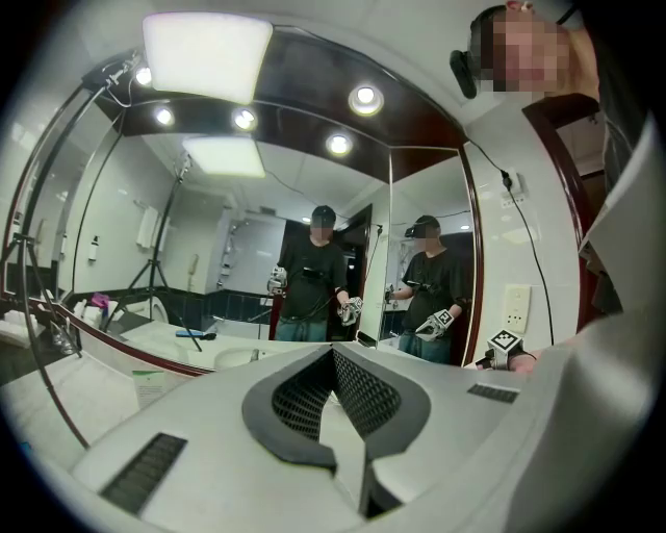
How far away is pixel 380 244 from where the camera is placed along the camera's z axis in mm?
1113

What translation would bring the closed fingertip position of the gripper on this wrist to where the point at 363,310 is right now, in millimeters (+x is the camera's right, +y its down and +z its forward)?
(258, 313, 1069)

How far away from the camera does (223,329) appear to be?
1921 mm

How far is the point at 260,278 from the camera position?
2.336 m

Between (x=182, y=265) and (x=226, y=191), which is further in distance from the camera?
(x=226, y=191)

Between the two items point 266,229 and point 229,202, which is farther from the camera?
point 266,229

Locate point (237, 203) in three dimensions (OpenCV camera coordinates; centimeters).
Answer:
(-121.0, -79.8, 183.4)

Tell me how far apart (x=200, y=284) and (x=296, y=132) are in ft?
5.802

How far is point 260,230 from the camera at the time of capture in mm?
2329

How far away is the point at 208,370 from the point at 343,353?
1.710 feet

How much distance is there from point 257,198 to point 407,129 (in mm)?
1797

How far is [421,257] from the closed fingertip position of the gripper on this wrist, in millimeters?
863

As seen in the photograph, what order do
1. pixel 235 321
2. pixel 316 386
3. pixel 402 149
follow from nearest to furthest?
pixel 316 386 → pixel 402 149 → pixel 235 321

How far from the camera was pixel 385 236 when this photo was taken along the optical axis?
1065mm

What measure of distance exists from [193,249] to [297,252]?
1.364 meters

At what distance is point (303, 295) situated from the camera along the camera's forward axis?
1079 millimetres

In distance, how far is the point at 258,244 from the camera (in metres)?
2.319

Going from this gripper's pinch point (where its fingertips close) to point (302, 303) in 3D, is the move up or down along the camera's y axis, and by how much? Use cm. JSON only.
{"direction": "down", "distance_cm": 22.5}

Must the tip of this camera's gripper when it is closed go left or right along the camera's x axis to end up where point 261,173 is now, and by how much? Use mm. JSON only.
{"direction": "left", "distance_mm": 384}

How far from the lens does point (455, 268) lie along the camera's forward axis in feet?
2.016

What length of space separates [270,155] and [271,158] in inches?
1.43

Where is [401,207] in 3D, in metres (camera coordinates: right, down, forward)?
(0.482, -0.378, 0.971)

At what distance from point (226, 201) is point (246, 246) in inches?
30.38

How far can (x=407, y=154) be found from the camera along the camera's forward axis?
692 mm

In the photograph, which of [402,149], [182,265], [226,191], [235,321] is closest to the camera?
[402,149]

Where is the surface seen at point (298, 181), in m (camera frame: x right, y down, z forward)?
(-0.307, -0.808, 1.426)

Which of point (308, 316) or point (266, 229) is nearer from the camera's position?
point (308, 316)
